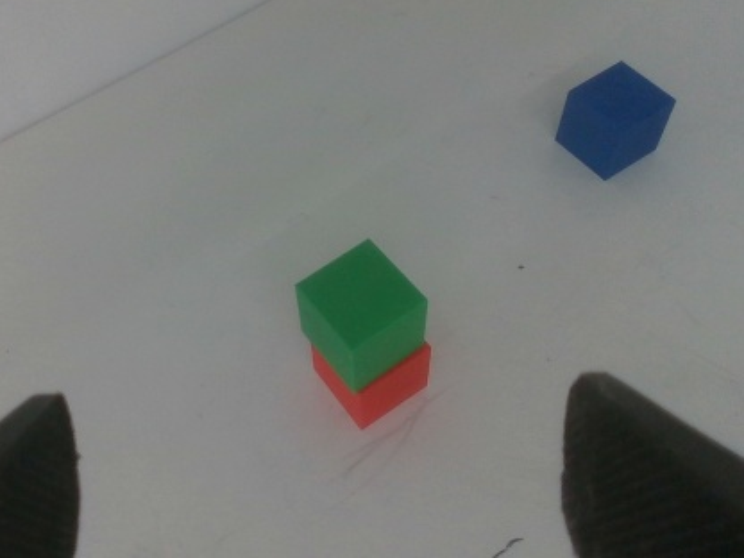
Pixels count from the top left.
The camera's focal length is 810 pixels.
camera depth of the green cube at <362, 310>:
41 centimeters.
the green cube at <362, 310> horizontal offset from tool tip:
3 centimeters right.
